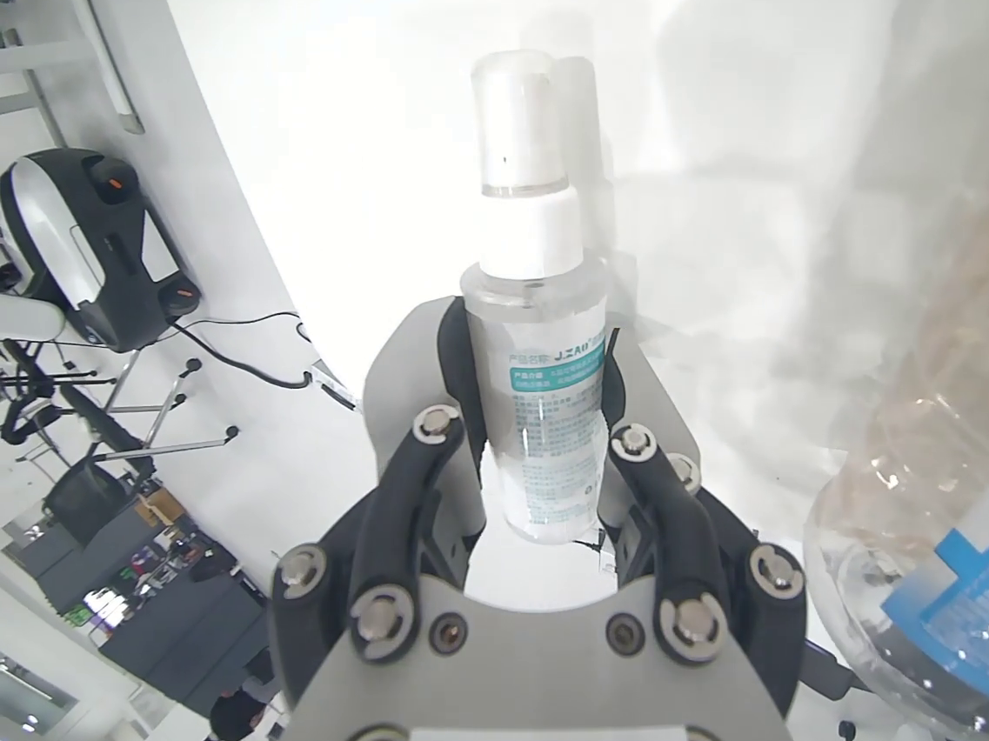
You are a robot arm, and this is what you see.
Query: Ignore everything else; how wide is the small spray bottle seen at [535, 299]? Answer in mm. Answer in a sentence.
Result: For the small spray bottle seen at [535, 299], the width is 36 millimetres.
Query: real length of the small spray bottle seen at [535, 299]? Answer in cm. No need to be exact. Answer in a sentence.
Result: The maximum extent of the small spray bottle seen at [535, 299] is roughly 13 centimetres.
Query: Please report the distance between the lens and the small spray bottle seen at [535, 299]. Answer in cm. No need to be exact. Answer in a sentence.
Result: The z-distance from the camera to the small spray bottle seen at [535, 299] is 10 centimetres.
